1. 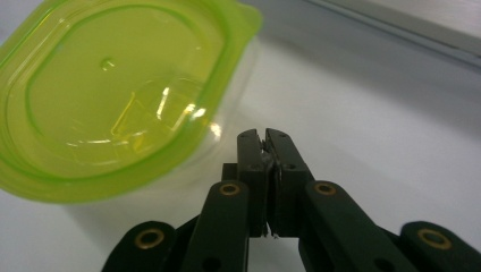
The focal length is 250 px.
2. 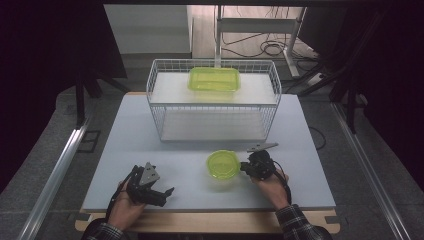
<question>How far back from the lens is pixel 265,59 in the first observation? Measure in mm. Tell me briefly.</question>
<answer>Somewhere near 157 millimetres.</answer>
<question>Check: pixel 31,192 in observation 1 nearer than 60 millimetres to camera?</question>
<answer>no</answer>
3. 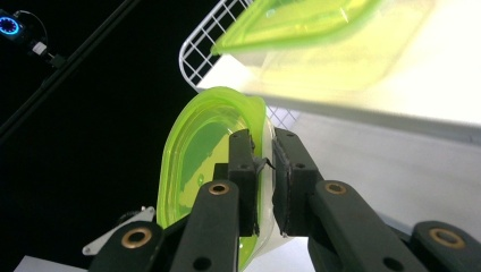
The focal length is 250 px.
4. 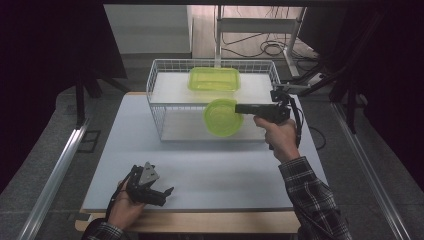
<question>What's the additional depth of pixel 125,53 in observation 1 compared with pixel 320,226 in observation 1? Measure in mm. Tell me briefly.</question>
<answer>About 111 millimetres further away.</answer>
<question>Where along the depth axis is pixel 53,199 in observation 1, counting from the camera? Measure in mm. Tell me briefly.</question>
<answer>135 millimetres.</answer>
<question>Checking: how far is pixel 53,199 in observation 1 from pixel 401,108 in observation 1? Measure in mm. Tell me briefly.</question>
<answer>Approximately 197 millimetres.</answer>
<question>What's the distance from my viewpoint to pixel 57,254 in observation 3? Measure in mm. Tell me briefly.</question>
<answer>Around 1127 millimetres.</answer>
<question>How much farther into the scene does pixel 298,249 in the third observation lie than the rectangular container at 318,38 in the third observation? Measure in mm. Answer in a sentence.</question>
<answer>Depth difference is 199 millimetres.</answer>
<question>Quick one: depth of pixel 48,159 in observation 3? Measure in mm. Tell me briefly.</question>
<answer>1020 millimetres or so.</answer>
